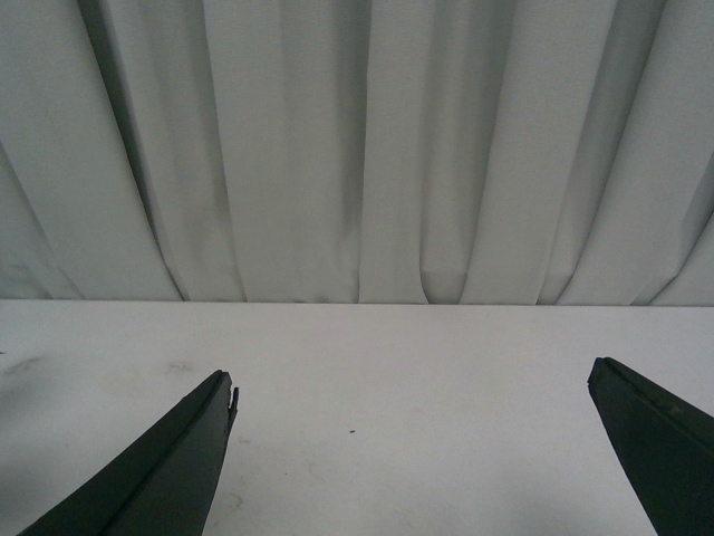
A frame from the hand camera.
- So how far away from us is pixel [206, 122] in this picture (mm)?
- 438 mm
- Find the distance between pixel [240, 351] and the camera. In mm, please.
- 509 mm
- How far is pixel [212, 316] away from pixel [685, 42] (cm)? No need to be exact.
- 56 cm
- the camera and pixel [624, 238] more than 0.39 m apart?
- yes
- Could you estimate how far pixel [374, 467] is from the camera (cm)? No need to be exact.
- 38 cm
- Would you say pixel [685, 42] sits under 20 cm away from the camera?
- no
